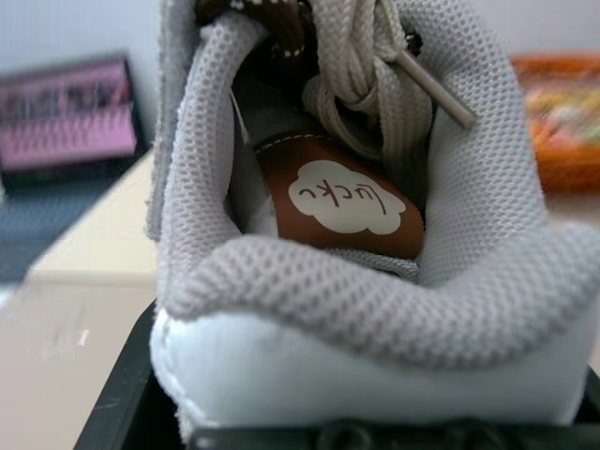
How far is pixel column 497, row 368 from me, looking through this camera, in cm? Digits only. 5.2
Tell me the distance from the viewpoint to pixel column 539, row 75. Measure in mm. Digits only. 457
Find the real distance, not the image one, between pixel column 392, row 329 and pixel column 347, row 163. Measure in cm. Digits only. 4.5
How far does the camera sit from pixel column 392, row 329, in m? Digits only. 0.052
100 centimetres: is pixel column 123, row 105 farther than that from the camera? no
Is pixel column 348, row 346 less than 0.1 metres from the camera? yes
